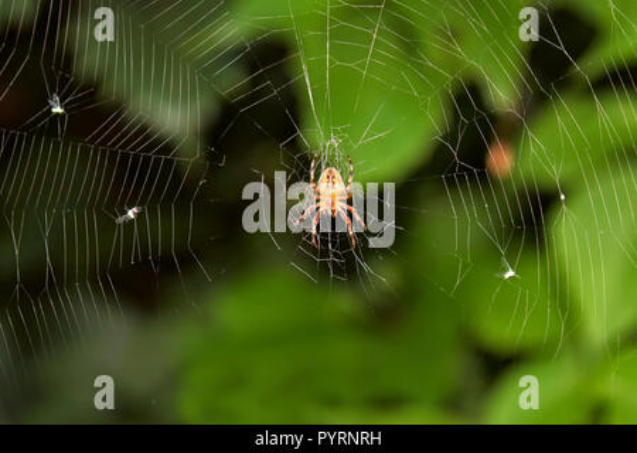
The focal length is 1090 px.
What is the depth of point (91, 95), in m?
0.233
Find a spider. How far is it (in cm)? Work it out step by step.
Pixel: (331, 198)
Edges: (316, 155), (353, 247)
Apparent size = sqrt((353 - 316)^2 + (247 - 155)^2) = 99 px
Actual size ≈ 2.5 cm
Distance = focal length * actual size / apparent size = 1090 * 2.5 / 99 = 27.5 cm
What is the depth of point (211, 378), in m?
0.217
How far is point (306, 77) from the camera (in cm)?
20.5
